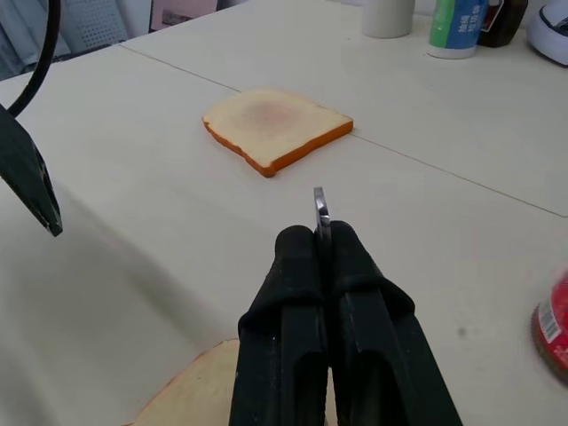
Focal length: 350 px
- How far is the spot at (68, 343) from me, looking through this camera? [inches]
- The camera is 7.8 in from the spot at (68, 343).
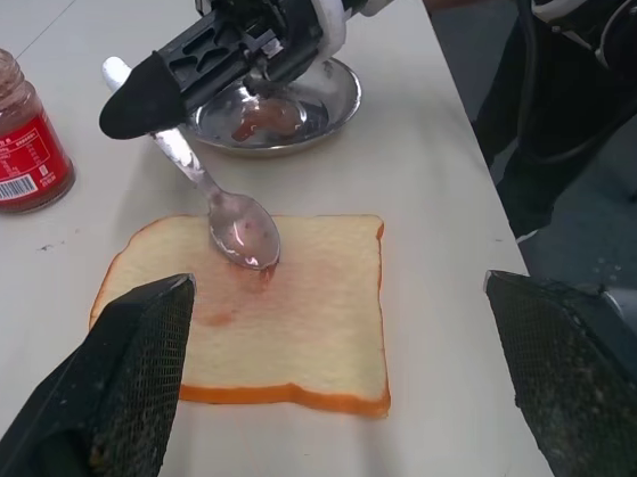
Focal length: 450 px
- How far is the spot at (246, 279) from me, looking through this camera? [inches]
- The camera is 8.6 in from the spot at (246, 279).
